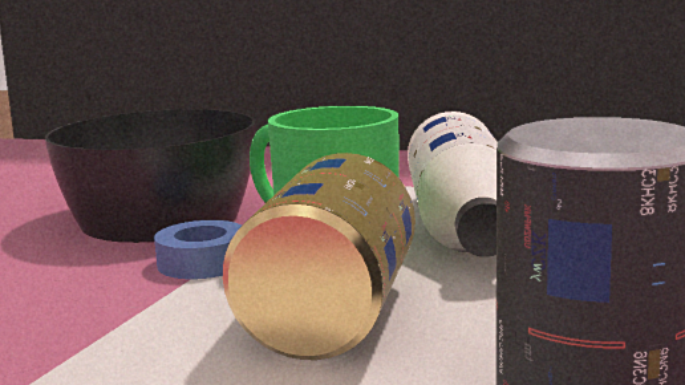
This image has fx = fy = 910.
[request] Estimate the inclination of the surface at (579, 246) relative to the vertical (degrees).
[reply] 0
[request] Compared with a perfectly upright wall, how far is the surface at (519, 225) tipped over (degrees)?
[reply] 0
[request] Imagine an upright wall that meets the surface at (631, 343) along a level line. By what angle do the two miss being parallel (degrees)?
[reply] 0
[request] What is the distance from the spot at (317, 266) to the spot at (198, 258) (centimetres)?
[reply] 14.3
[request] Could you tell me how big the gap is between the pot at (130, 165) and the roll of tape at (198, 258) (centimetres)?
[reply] 2.0
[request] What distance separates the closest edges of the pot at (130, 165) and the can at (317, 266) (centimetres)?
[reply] 9.6
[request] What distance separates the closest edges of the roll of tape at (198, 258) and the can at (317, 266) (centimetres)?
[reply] 3.7
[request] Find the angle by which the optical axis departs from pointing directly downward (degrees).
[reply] 75
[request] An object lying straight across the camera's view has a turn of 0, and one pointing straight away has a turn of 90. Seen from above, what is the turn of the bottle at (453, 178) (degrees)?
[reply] 89
